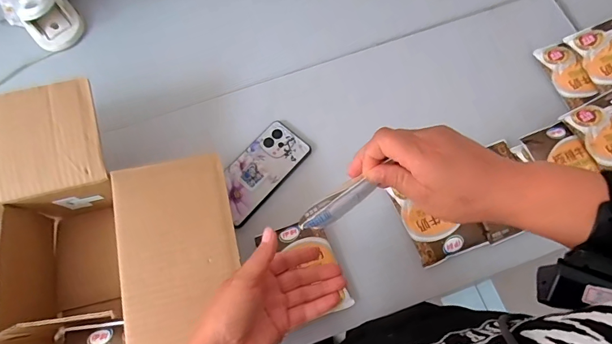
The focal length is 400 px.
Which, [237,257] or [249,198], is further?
[249,198]

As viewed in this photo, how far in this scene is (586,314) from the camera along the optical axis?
8.37 inches

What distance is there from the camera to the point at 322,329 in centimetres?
50.7

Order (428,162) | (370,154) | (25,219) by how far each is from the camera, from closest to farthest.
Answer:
(428,162) < (370,154) < (25,219)

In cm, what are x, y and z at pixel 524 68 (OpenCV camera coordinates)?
(36.3, -17.1, 65.8)

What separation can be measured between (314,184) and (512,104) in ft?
1.231

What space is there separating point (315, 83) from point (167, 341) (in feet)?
1.741

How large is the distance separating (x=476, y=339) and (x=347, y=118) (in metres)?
0.574

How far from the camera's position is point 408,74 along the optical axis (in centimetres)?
76.8

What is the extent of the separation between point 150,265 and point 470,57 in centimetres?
62.0

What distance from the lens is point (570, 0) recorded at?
138.1cm

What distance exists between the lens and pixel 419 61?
75.5 centimetres

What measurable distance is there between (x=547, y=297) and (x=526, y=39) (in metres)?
0.524

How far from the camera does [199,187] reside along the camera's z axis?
482 millimetres

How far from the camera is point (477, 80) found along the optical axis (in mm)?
710

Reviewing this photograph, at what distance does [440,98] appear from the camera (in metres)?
0.750

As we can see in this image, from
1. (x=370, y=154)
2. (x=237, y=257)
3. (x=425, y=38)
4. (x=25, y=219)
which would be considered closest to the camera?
(x=370, y=154)

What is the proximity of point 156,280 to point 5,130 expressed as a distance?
0.861 ft

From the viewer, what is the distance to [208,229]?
18.22 inches

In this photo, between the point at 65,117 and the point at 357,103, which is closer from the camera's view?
the point at 65,117

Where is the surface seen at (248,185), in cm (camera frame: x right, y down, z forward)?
(-8.4, 2.0, 57.7)

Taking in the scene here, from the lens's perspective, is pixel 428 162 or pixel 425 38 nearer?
pixel 428 162

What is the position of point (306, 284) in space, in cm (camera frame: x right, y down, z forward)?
(0.0, 11.3, 39.5)
